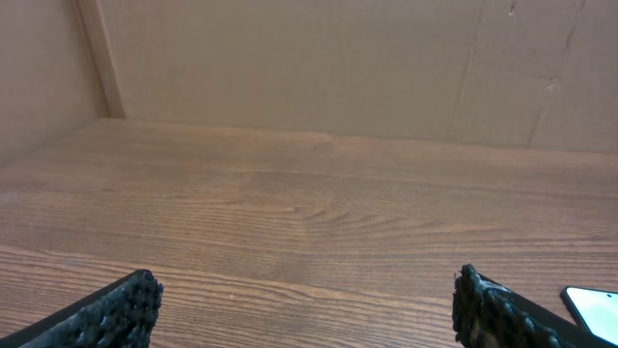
camera range to the phone:
0.278m
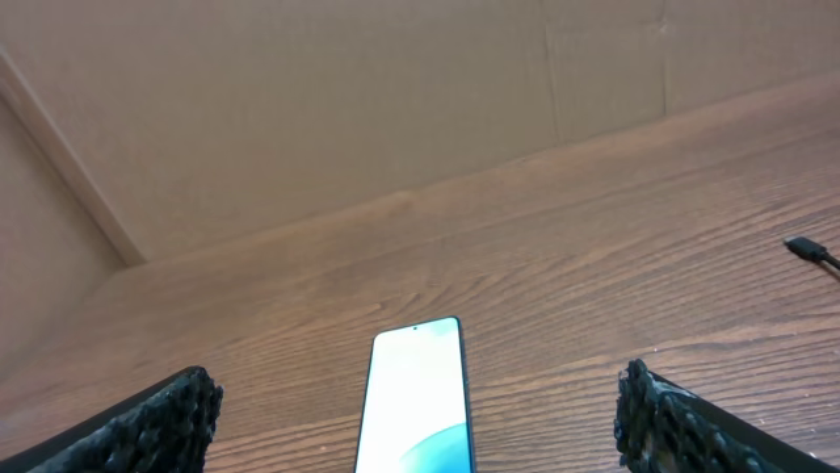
camera range to the phone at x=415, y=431:
0.276m
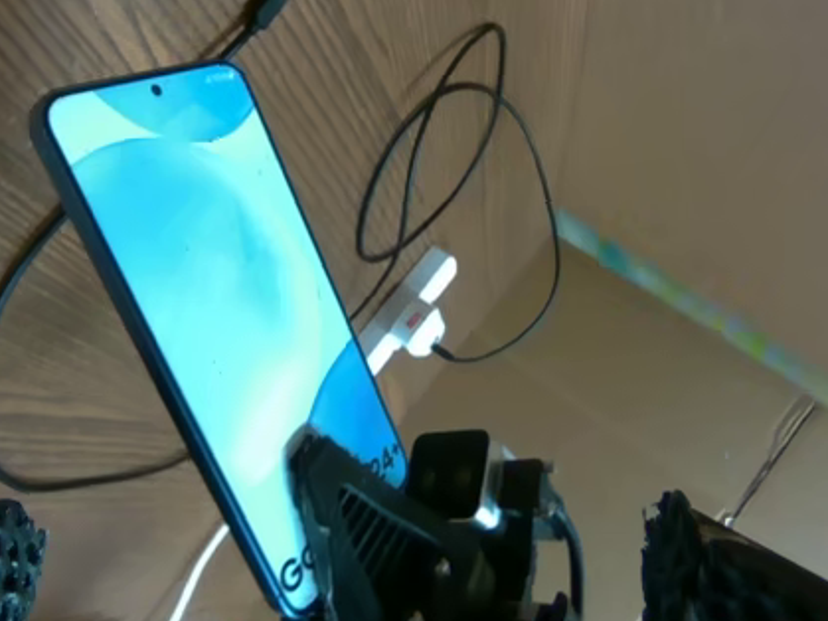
camera range to the phone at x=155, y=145:
0.174m
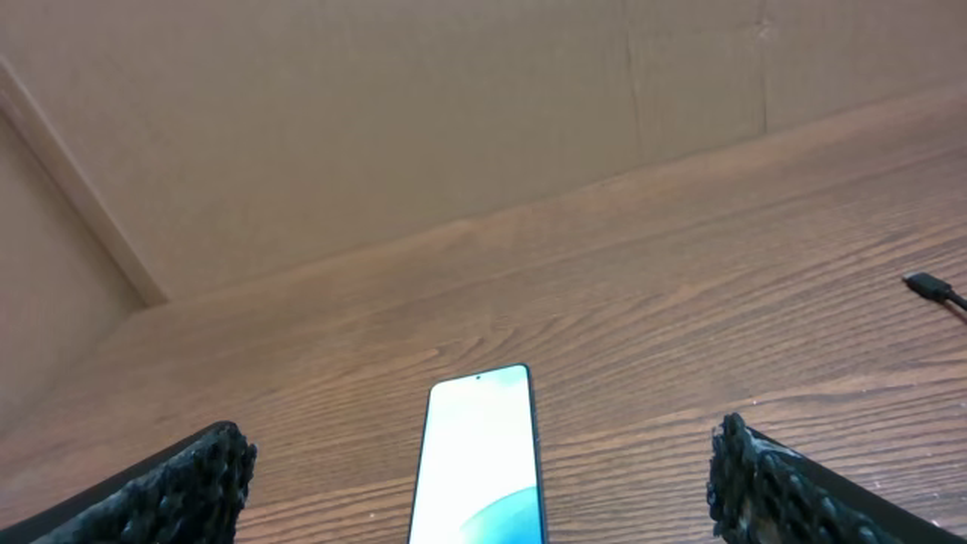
camera range to the phone:
0.276m
